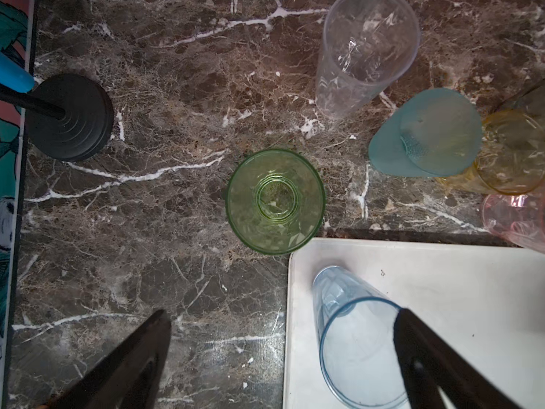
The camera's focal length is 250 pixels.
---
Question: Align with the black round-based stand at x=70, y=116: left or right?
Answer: left

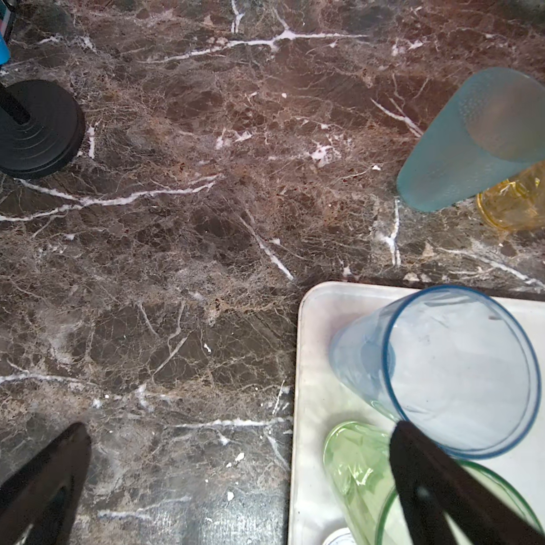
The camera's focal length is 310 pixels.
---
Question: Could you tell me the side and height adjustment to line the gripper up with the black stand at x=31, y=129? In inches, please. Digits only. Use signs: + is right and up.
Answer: [-8.8, 2.4]

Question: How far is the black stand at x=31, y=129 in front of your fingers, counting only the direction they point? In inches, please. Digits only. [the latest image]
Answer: 11.7

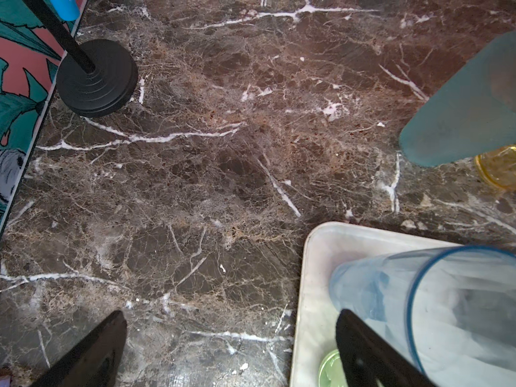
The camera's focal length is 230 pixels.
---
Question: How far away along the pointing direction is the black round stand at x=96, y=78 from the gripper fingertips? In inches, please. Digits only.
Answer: 11.0

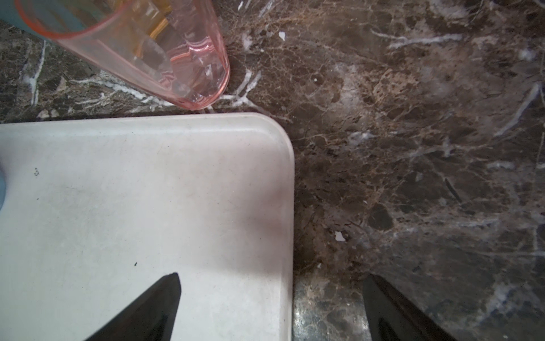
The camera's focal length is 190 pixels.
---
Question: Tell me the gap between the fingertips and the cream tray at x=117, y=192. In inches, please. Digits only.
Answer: 6.2

